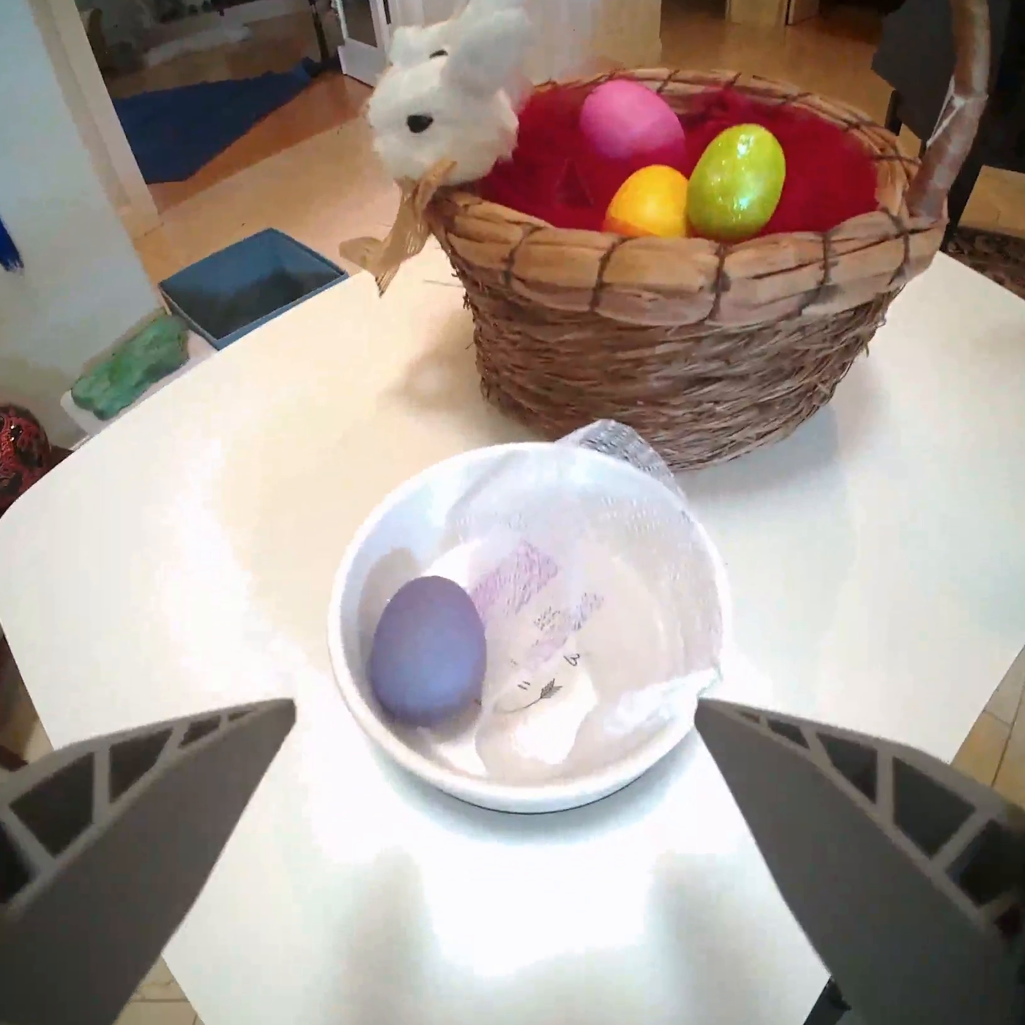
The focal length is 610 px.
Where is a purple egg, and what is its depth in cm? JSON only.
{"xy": [429, 646], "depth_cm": 20.9}
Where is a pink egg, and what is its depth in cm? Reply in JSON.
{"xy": [625, 120], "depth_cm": 25.7}
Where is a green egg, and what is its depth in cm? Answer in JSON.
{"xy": [737, 180], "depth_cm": 21.1}
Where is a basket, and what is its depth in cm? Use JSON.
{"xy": [710, 346], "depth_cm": 23.3}
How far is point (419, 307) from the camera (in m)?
0.406
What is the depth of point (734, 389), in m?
0.254
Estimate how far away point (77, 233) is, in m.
1.120
